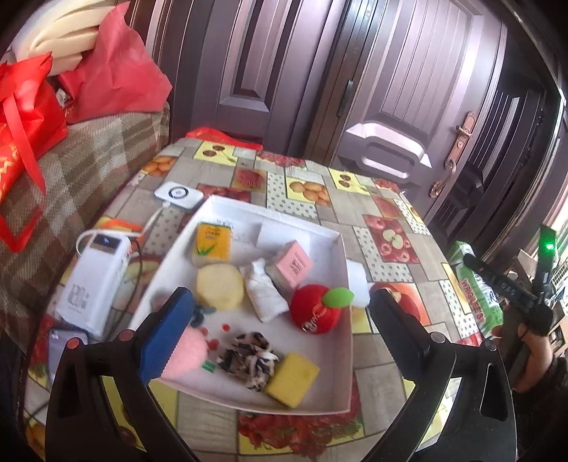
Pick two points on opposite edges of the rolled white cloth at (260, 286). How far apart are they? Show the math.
Actual size ~ 7.4 cm
Opposite edges: (250, 266), (276, 316)
Size in pixels = sqrt((276 - 250)**2 + (316 - 266)**2) = 56 px
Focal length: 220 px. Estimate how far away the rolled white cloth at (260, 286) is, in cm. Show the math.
Depth = focal length * actual size / size in pixels = 220 * 7.4 / 56 = 29.1 cm
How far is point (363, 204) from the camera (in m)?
0.58
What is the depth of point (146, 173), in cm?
43.4
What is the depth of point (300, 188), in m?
0.55
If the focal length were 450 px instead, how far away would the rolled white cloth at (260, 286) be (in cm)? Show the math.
Depth = focal length * actual size / size in pixels = 450 * 7.4 / 56 = 59.5 cm
